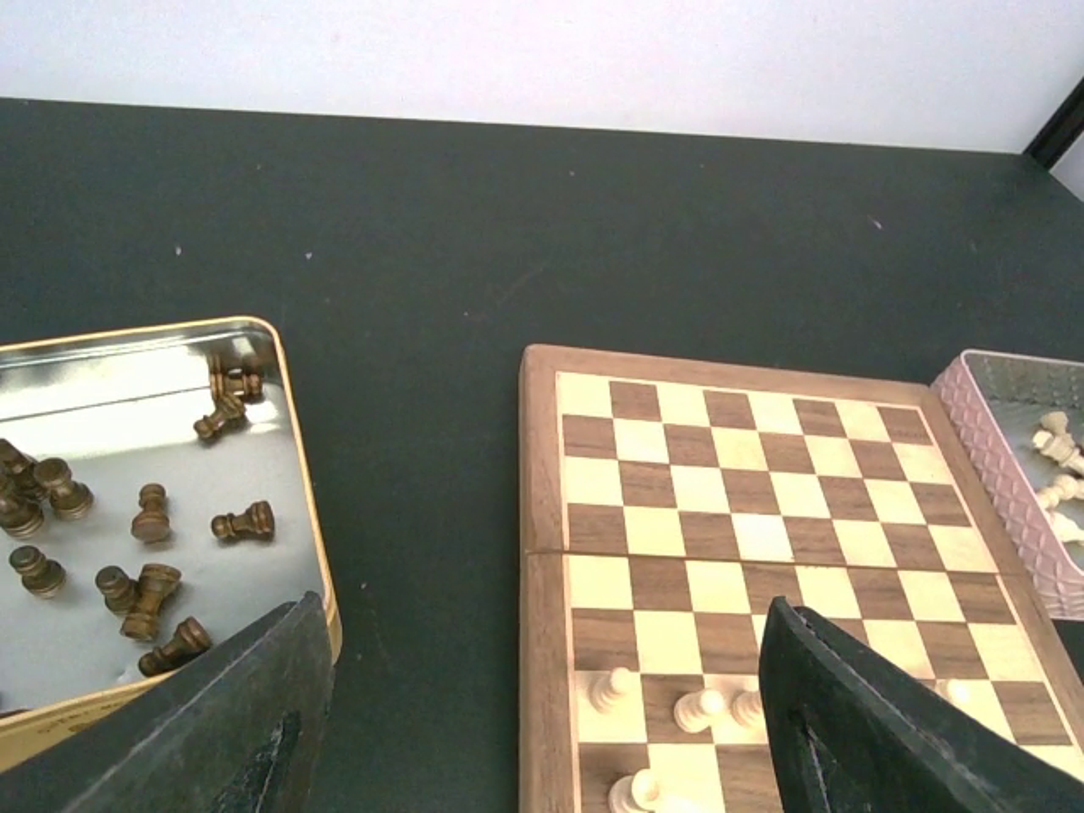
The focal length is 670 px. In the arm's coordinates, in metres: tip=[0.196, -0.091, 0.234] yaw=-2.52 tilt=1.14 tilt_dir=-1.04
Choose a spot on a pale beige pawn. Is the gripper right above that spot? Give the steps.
Pale beige pawn: pixel (612, 686)
Spot straight below the gripper: below the image
Gap right in the image ≈ 0.060 m
Gap up in the image ≈ 0.052 m
Image right, in the arm's axes = (cos(yaw), sin(yaw)) = (cos(-2.52), sin(-2.52)) = (-0.813, -0.582)
Image up, in the arm's axes = (-sin(yaw), cos(yaw)) = (0.582, -0.813)
Move = gap right × image right + gap up × image up = 0.060 × (-0.813, -0.582) + 0.052 × (0.582, -0.813) = (-0.019, -0.077) m
Goal = tip + move = (0.196, -0.091) + (-0.019, -0.077) = (0.177, -0.168) m
Distance to move = √((-0.019)² + (-0.077)²) = 0.079 m
Lined up (within 0.02 m)? 0.079 ≥ 0.02, so no
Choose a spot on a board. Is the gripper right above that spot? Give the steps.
Board: pixel (695, 492)
Spot straight below the gripper: below the image
Gap right in the image ≈ 0.119 m
Gap up in the image ≈ 0.164 m
Image right, in the arm's axes = (cos(yaw), sin(yaw)) = (cos(-2.52), sin(-2.52)) = (-0.813, -0.582)
Image up, in the arm's axes = (-sin(yaw), cos(yaw)) = (0.582, -0.813)
Move = gap right × image right + gap up × image up = 0.119 × (-0.813, -0.582) + 0.164 × (0.582, -0.813) = (-0.001, -0.203) m
Goal = tip + move = (0.196, -0.091) + (-0.001, -0.203) = (0.195, -0.294) m
Distance to move = √((-0.001)² + (-0.203)²) = 0.203 m
Lined up (within 0.02 m)? 0.203 ≥ 0.02, so no
